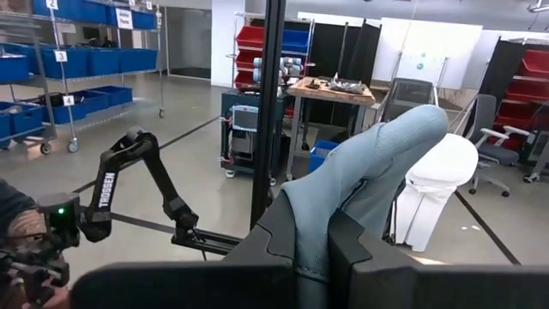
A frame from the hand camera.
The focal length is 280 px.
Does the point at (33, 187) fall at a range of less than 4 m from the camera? Yes
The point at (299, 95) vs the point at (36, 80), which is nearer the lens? The point at (299, 95)
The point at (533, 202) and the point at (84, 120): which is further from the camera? The point at (84, 120)
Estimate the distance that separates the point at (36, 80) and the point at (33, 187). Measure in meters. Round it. About 1.4 m
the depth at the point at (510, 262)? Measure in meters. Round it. About 2.1 m
